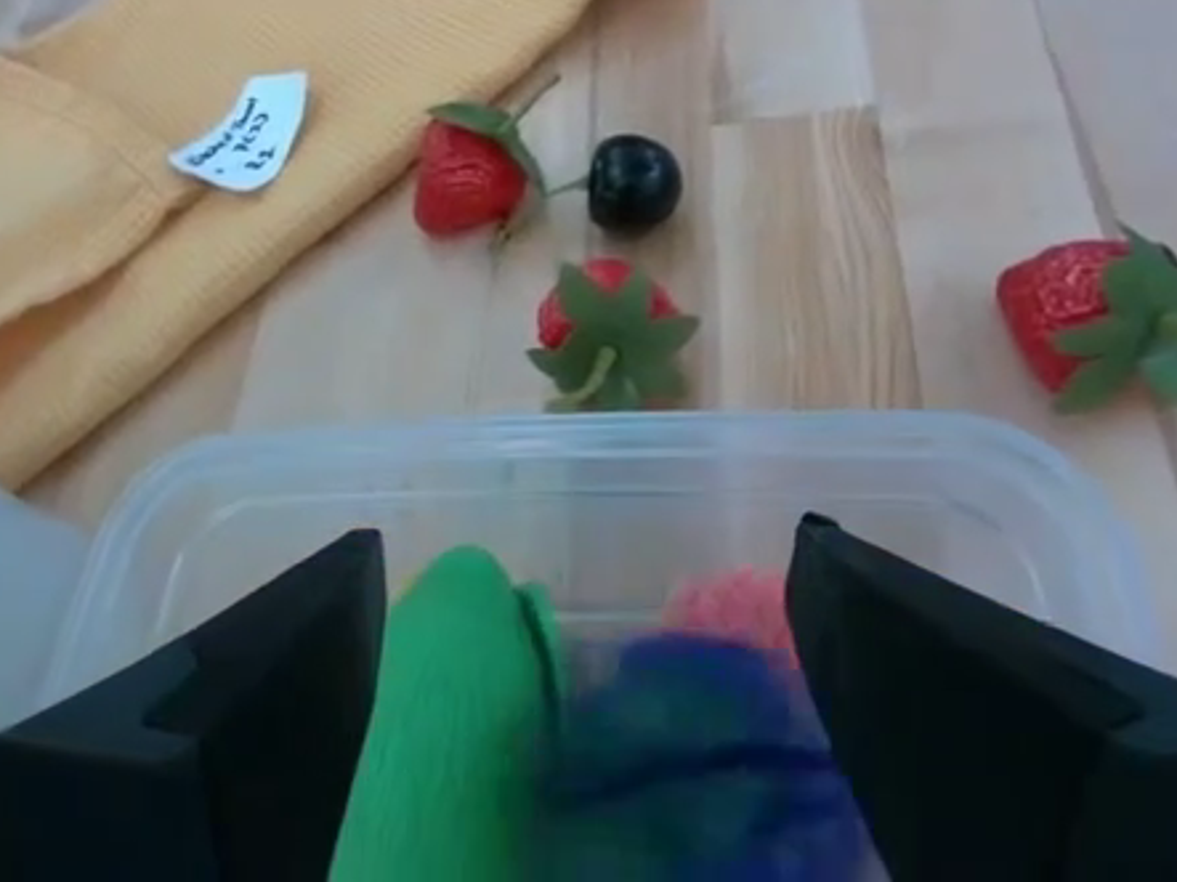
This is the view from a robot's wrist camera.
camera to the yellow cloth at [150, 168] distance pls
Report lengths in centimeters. 28.0 centimeters
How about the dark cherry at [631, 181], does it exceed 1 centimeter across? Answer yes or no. yes
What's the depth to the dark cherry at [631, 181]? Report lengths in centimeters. 21.9 centimeters
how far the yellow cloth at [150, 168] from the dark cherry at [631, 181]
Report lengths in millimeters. 161 millimeters
